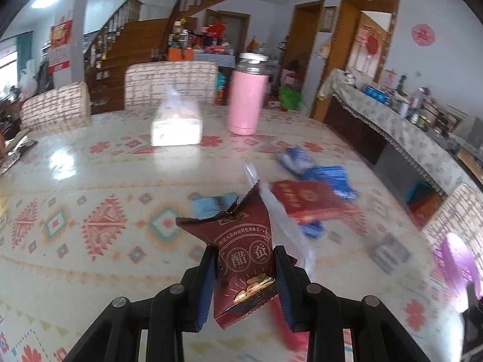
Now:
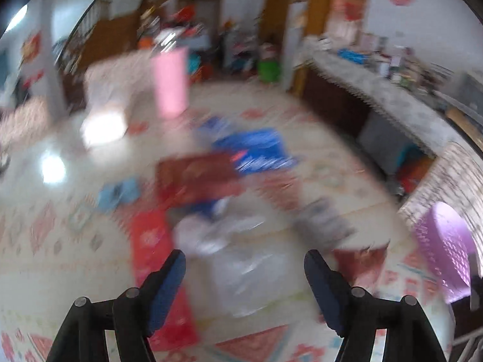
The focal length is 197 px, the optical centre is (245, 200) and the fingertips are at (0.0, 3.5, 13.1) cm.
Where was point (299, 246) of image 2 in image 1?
[374, 266]
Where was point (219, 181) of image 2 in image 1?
[329, 207]
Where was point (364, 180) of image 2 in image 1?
[400, 213]
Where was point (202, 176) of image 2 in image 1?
[316, 201]
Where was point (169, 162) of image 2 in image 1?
[285, 185]
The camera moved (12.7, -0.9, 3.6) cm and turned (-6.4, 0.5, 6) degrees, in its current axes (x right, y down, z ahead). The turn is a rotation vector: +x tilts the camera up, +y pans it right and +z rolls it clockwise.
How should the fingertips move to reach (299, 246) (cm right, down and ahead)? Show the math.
In image 1: (374, 266)
Lens distortion: too large to triangulate
Depth ≈ 20.4 cm
Right of the camera ≈ 5.9 cm
Down from the camera ≈ 5.0 cm
From the fingertips = (right, down, depth) - fingertips = (5.9, 5.0, 20.4) - (0.0, 3.5, 13.1) = (5.9, 1.5, 7.3) cm
Would closing now pinch that exact spot? no
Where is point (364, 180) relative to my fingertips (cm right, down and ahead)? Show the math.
In image 1: (400, 213)
Lens distortion: too large to triangulate
Depth ≈ 29.0 cm
Right of the camera ≈ 20.1 cm
Down from the camera ≈ -3.4 cm
From the fingertips = (right, down, depth) - fingertips = (20.1, -3.4, 29.0) - (0.0, 3.5, 13.1) = (20.1, -6.9, 15.9) cm
Would closing now pinch that exact spot? no
